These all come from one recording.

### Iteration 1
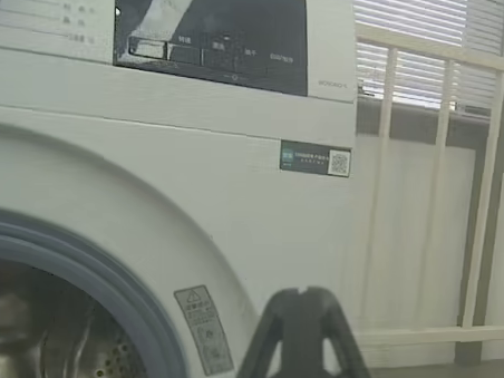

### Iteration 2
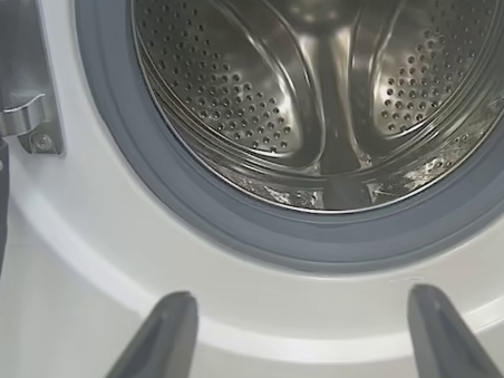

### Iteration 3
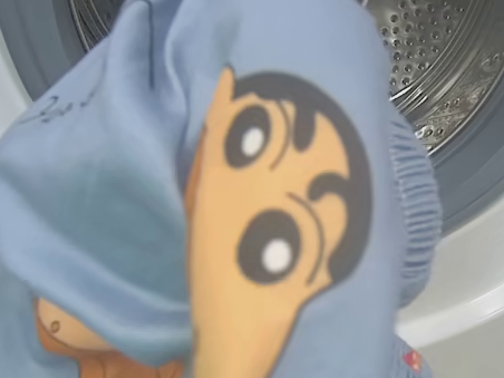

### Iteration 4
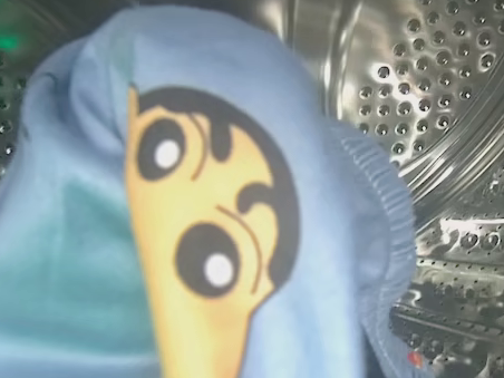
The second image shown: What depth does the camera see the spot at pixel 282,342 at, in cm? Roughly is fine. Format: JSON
{"answer_cm": 46}
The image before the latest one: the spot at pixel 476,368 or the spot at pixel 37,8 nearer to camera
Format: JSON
{"answer": "spot at pixel 37,8"}
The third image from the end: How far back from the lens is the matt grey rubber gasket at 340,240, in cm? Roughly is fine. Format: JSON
{"answer_cm": 43}
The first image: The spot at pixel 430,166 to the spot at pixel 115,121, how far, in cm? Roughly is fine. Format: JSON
{"answer_cm": 135}
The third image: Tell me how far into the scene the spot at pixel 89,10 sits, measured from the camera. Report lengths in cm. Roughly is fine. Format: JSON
{"answer_cm": 31}
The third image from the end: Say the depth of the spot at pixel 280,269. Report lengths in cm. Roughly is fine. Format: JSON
{"answer_cm": 44}
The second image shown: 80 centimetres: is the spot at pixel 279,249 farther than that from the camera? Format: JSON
{"answer": false}
